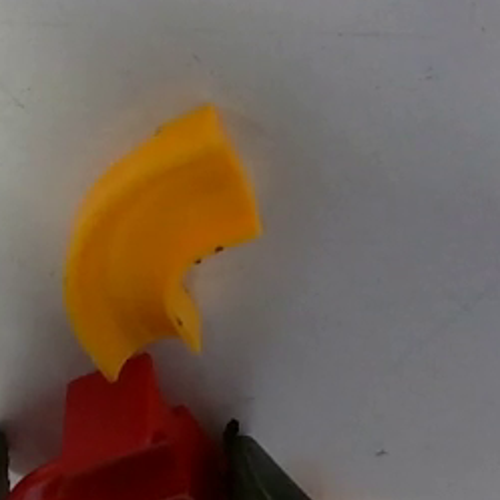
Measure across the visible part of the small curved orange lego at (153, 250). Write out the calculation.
Actual size ≈ 2.9 cm
Opposite edges: (65, 292), (254, 203)
Size in pixels = sqrt((254 - 65)^2 + (292 - 203)^2) = 209 px
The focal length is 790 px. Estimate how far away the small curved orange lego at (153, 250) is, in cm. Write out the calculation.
Depth = focal length * actual size / size in pixels = 790 * 2.9 / 209 = 11.0 cm
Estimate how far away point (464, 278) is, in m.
0.121
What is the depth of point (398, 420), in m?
0.144
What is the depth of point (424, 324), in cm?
12.8
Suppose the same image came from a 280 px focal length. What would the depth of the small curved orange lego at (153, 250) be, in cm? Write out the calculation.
Depth = focal length * actual size / size in pixels = 280 * 2.9 / 209 = 3.9 cm
